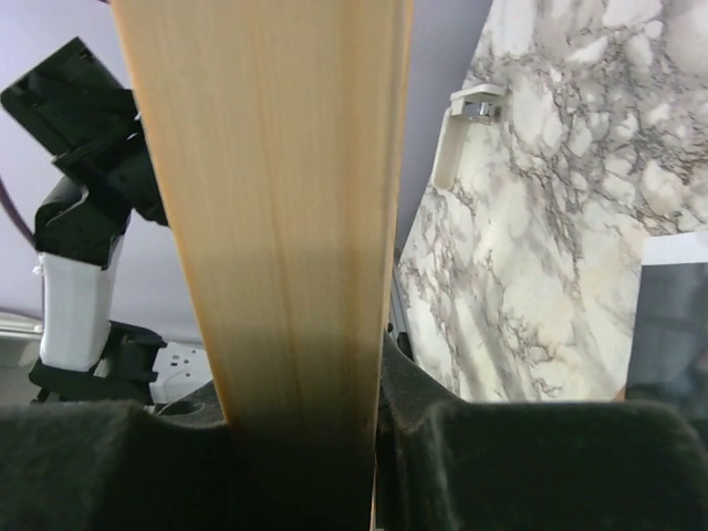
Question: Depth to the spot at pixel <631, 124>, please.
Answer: approximately 0.286m

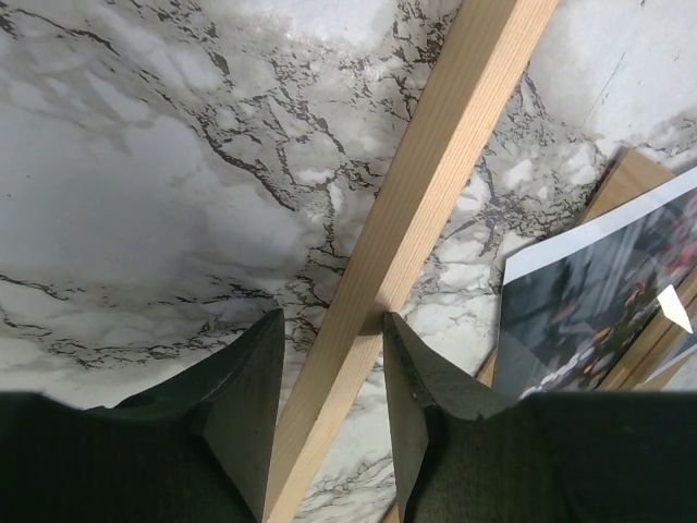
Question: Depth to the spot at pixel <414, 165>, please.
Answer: approximately 0.133m

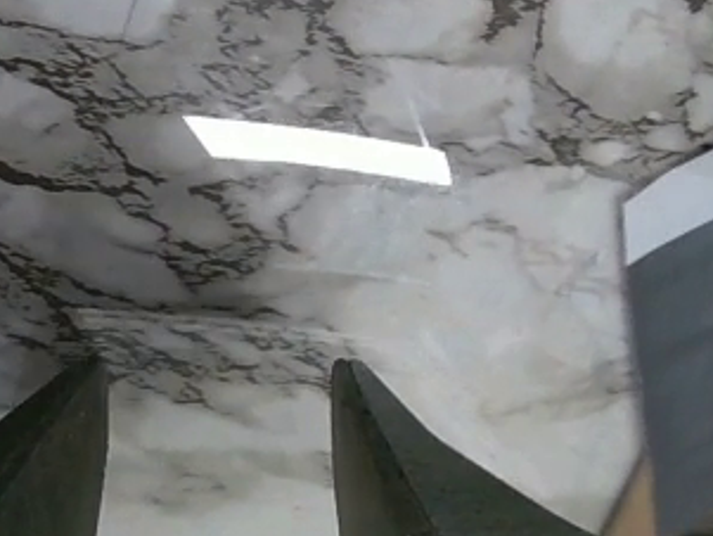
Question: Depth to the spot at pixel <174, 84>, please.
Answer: approximately 0.128m

